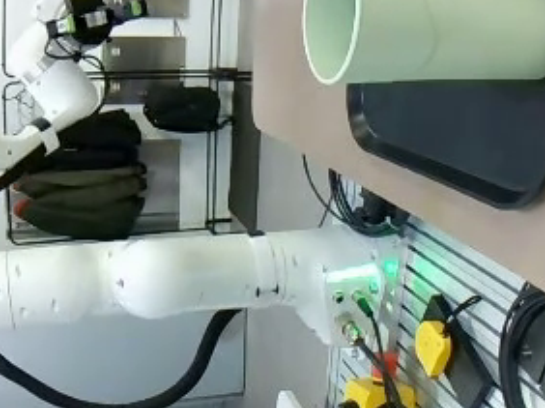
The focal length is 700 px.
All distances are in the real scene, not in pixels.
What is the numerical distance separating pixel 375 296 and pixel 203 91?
3.374 m

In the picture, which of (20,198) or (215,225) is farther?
(215,225)

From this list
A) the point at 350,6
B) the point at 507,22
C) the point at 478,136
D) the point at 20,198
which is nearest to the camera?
the point at 507,22

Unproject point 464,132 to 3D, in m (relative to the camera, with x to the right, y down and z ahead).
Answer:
(0.156, -0.060, 0.555)

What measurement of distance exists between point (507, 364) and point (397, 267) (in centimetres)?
28.1

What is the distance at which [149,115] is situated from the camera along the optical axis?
409.0cm

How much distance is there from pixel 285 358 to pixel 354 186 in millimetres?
2770

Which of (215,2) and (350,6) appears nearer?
(350,6)

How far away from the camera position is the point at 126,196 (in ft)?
13.741

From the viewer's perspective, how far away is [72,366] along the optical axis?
4261 millimetres

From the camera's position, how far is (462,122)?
559 mm

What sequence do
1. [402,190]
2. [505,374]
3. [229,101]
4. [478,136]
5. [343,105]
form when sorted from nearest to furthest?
[478,136], [402,190], [505,374], [343,105], [229,101]

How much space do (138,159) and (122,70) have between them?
57.0cm

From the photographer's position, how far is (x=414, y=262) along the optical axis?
92.6 cm

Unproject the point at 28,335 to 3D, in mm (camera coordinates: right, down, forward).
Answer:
(-1530, 792, 4112)

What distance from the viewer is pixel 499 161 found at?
511mm

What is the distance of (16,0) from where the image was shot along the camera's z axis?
13.268 feet

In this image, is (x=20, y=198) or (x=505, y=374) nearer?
(x=505, y=374)

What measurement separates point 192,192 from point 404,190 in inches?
161.60

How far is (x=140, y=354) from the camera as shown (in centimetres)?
435.9

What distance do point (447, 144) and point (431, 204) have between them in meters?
0.060

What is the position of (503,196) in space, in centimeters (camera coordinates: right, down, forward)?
(16.9, -0.8, 49.4)

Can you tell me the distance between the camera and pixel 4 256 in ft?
3.017
